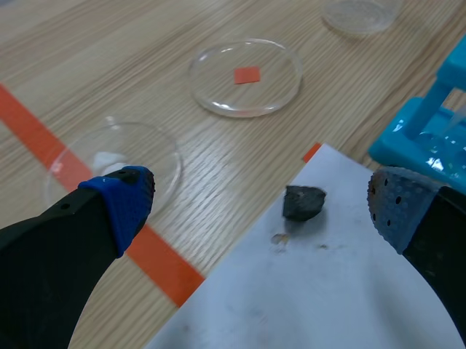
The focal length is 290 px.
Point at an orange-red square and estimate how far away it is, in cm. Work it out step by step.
Pixel: (248, 74)
Opposite edges: (234, 76), (259, 73)
Apparent size = √((259 − 234)² + (76 − 73)²) = 25 px
True size ≈ 2.0 cm
Depth = focal length × true size / apparent size = 290 × 2.0 / 25 = 23.2 cm
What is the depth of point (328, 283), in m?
0.15
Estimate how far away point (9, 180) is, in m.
0.19
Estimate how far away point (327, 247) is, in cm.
15.6
